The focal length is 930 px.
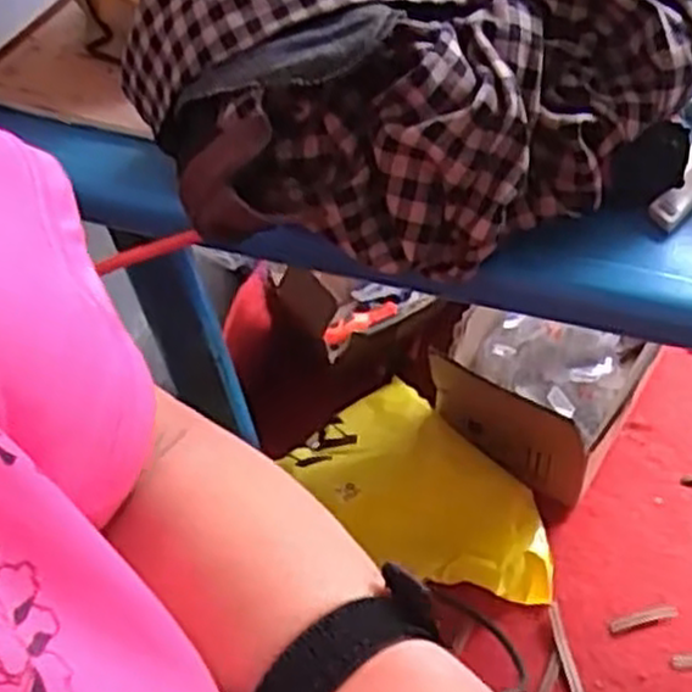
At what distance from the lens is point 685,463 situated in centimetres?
98.0

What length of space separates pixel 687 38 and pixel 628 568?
0.587m

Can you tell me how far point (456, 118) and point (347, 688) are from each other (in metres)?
0.287

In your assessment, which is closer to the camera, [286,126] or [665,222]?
[286,126]

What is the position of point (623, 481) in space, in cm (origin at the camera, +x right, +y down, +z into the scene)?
(30.0, 14.6, 97.5)

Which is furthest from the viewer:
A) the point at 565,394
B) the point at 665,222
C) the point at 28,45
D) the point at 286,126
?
the point at 565,394

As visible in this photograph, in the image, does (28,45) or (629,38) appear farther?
(28,45)

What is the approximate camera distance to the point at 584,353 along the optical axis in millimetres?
995

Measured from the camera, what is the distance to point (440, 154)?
0.459 meters

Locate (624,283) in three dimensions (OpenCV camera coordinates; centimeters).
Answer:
(16.5, -3.7, 53.0)

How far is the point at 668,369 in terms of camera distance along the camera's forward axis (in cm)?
105.4

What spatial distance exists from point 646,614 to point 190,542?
704mm

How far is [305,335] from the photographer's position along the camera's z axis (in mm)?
1039

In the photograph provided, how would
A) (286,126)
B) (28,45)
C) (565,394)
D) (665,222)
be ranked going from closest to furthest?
(286,126), (665,222), (28,45), (565,394)

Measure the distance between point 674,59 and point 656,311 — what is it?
14.0cm

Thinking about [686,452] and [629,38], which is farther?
[686,452]

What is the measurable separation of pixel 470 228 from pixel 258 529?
236 mm

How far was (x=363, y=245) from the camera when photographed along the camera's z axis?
50.4 centimetres

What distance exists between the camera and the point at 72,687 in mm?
210

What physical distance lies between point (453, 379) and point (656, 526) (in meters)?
0.274

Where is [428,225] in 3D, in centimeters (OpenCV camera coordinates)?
(4.5, -6.4, 49.2)

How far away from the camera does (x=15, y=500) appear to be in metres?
0.210

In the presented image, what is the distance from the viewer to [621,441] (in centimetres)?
100.6
